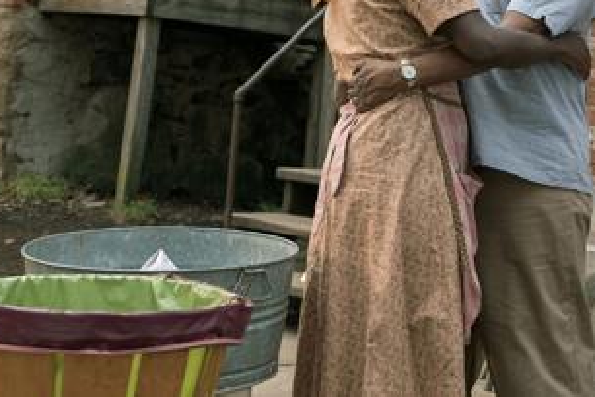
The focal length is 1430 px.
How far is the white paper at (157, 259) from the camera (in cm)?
319.1
